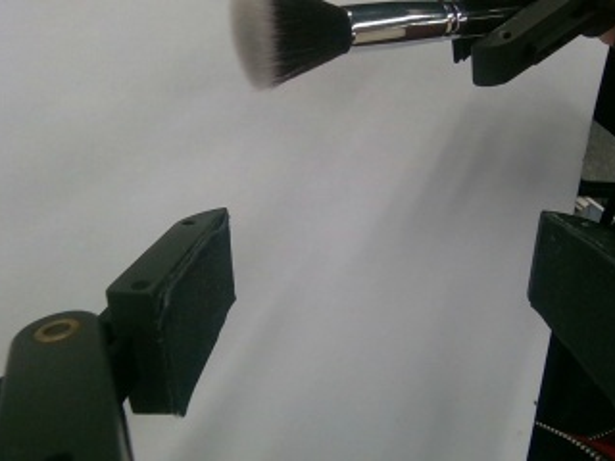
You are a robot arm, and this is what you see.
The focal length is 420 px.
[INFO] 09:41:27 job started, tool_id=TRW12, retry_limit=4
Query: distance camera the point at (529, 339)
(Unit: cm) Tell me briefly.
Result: Estimated at 22.3 centimetres.
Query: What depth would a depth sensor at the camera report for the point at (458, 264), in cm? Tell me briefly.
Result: Its depth is about 23.1 centimetres.
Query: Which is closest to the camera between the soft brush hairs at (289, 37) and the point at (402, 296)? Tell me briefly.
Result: The soft brush hairs at (289, 37) are the nearer one.
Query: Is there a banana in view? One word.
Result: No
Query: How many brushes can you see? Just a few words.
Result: One brush
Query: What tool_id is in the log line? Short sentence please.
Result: The tool_id is TRW12.
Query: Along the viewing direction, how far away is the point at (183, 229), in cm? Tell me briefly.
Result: About 9.1 centimetres.
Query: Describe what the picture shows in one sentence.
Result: A brush with dark, pale-tipped bristles and a shiny metal ferrule is held at the top by a black gripping part, above a plain white surface with the camera's own dark gripper jaws at the left and right edges.
